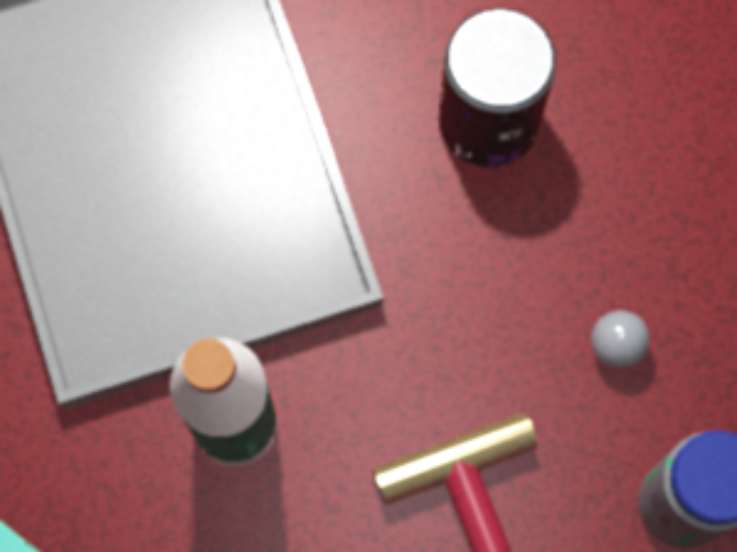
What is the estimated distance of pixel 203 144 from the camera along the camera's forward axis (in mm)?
1122

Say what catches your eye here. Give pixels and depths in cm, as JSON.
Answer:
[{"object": "jar", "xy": [703, 489], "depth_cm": 93.2}]

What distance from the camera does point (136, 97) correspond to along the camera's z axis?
1.133m

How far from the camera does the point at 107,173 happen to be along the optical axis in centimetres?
111.6

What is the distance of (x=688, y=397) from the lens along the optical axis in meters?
1.071

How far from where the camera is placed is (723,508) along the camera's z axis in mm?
928

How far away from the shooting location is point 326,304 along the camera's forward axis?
1.088 m

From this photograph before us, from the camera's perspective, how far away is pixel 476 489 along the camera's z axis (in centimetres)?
102.8

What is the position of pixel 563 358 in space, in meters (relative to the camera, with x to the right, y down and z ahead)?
(0.136, 0.058, 1.079)

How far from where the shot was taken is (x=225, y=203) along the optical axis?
3.639 feet
